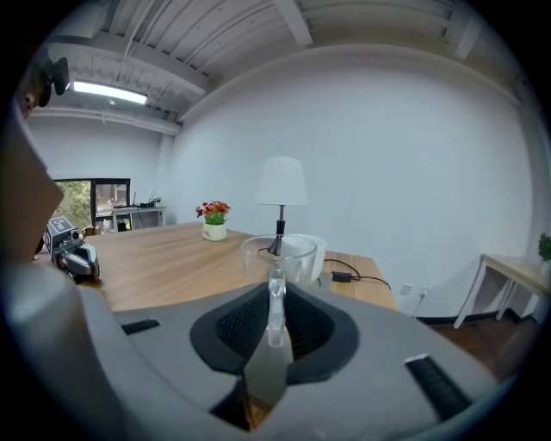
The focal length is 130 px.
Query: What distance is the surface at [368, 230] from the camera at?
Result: 87.0 cm
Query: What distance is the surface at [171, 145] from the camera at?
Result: 224.0 cm
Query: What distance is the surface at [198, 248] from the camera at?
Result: 48.5 cm
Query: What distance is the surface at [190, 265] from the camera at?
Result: 35.2 cm
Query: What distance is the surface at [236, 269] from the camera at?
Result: 37.4 cm
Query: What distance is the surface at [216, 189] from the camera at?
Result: 157.7 cm
